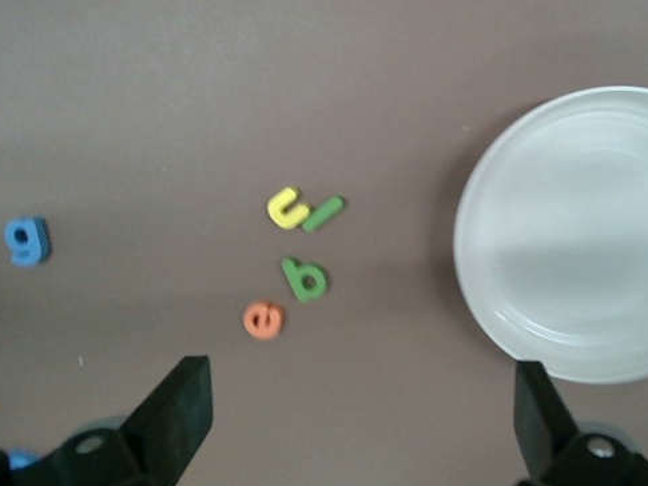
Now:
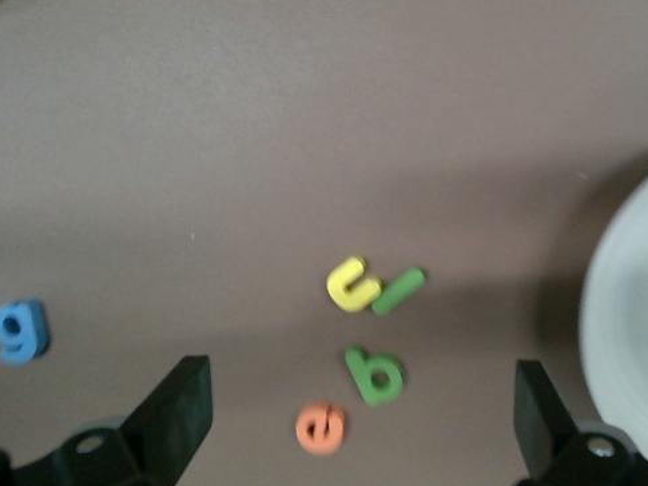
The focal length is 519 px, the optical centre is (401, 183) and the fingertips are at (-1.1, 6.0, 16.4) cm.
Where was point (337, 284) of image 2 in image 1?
[275, 208]
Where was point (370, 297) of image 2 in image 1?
[301, 218]
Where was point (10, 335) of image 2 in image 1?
[19, 243]
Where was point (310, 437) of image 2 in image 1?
[255, 325]
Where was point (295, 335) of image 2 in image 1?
[244, 247]
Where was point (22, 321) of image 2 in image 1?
[29, 233]
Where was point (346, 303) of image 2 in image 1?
[283, 222]
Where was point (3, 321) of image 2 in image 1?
[14, 232]
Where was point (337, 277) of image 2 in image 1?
[276, 202]
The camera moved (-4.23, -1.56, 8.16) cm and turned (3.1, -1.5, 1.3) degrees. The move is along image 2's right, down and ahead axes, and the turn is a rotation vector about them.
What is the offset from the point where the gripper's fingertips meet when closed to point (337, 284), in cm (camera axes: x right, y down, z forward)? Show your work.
In image 1: (275, 208)
Lens distortion: small
Corrected for the turn = (275, 208) rotated by (-3.1, 1.5, -1.3) degrees = (290, 239)
Disparity in x = 290 - 337 = -47 px
Pixels from centre = 290 - 401 = -111 px
Depth = (focal length × move right - pixels from centre × move ahead) / disparity = (519 × (-4.23) - (-111) × 8.16) / (-47) = (-2195.37 - (-905.76)) / (-47) = -1289.61 / (-47) = 27.4 cm
Right of the camera = (x - centre x) × depth / focal length = (337 - 401) × 27.4 / 519 = -3.4 cm
Down from the camera = (y - centre y) × depth / focal length = (284 - 183) × 27.4 / 519 = 5.3 cm
Offset = (right, down, depth) - fingertips = (-3.4, 5.3, 27.4) - (-1.1, 6.0, 16.4) = (-2.3, -0.7, 11.0) cm
Between the fingers? no
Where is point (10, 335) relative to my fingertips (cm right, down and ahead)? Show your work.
In image 1: (19, 243)
Lens distortion: small
Corrected for the turn = (19, 243) rotated by (-3.1, 1.5, -1.3) degrees = (38, 279)
Disparity in y = 279 - 335 = -56 px
Pixels from centre = 279 - 183 = 96 px
Depth = (focal length × move down - pixels from centre × move ahead) / disparity = (519 × (-1.56) - 96 × 8.16) / (-56) = (-809.64 - 783.36) / (-56) = -1593 / (-56) = 28.4 cm
Right of the camera ≈ -21.7 cm
Down from the camera ≈ 8.4 cm
Offset = (right, down, depth) - fingertips = (-21.7, 8.4, 28.4) - (-1.1, 6.0, 16.4) = (-20.6, 2.4, 12.0) cm
Between the fingers? no
